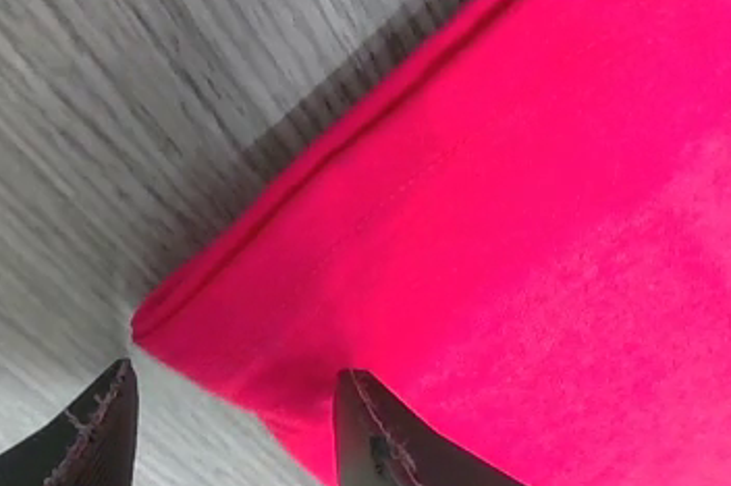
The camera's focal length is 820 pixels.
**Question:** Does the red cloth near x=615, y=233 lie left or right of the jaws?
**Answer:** I'm going with right.

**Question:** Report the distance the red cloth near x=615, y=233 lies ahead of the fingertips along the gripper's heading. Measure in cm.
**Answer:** Approx. 3.5 centimetres.

